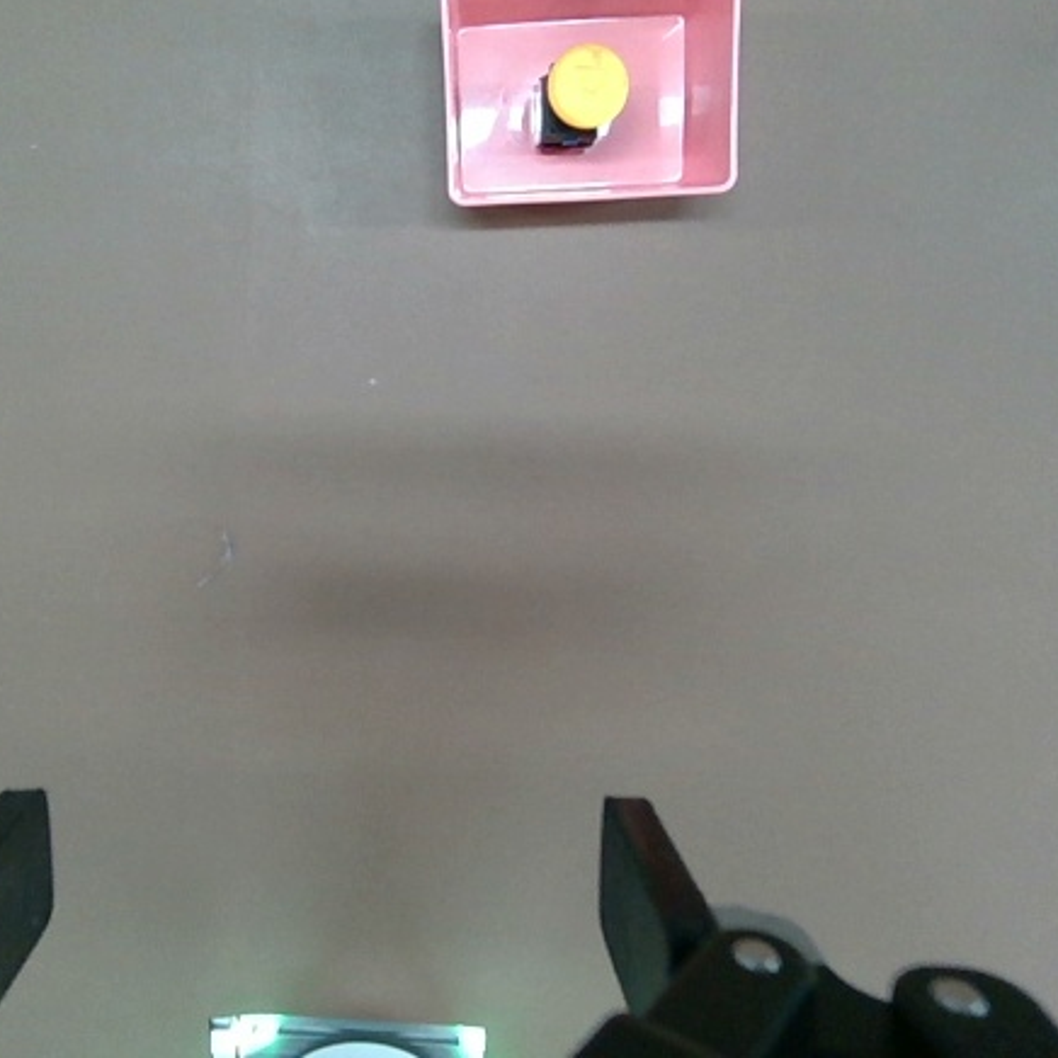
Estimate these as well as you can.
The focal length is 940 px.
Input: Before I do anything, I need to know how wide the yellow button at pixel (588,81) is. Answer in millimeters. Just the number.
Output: 39
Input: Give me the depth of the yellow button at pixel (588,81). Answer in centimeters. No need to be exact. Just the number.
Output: 45
